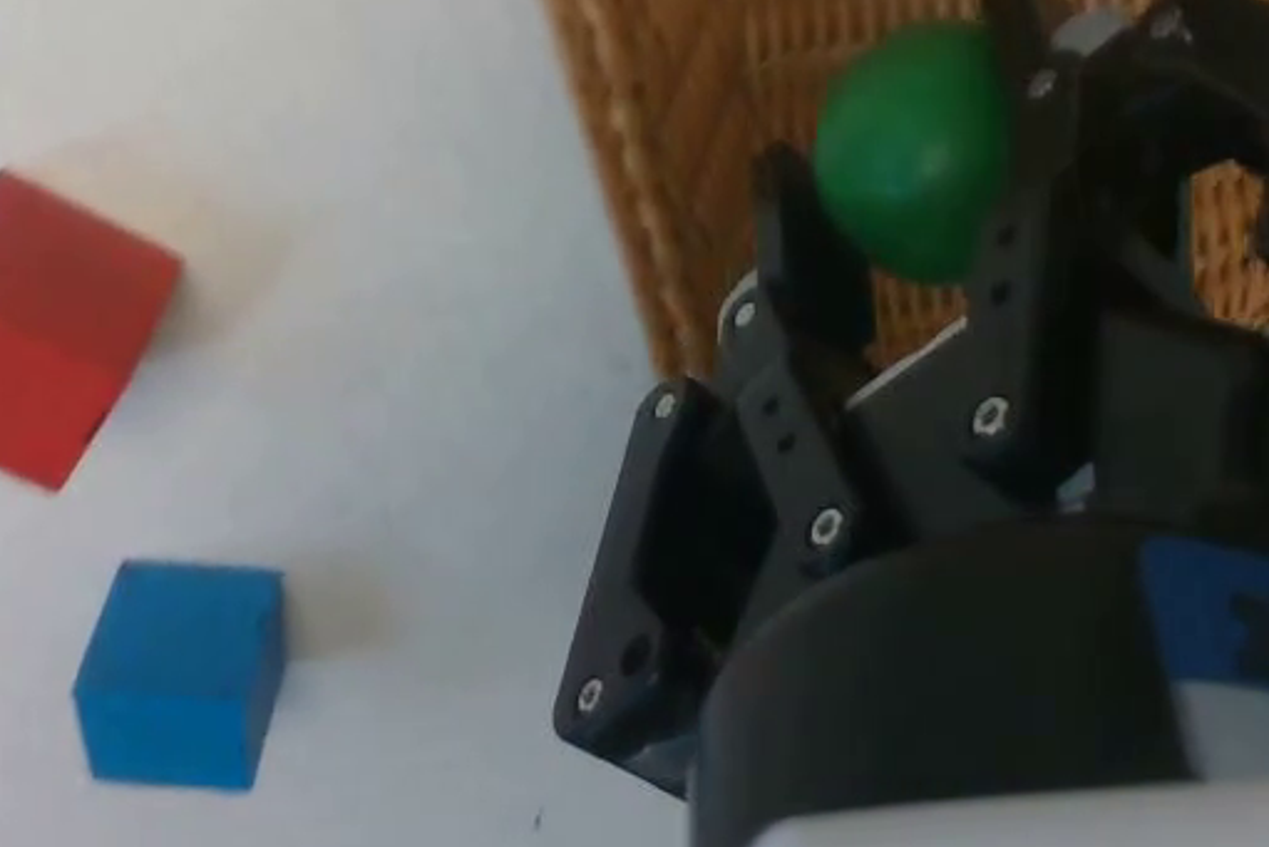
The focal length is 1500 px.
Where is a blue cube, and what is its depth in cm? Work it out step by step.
Position in the image: (182, 669)
Opposite edges: (171, 782), (188, 564)
Span in the image = sqrt((188 - 171)^2 + (782 - 564)^2) = 219 px
Actual span: about 6.6 cm
Distance from the camera = focal length * actual span / span in the image = 1500 * 6.6 / 219 = 45.2 cm
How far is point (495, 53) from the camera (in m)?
0.364
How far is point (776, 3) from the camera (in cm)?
33.9
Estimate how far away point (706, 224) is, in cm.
33.7
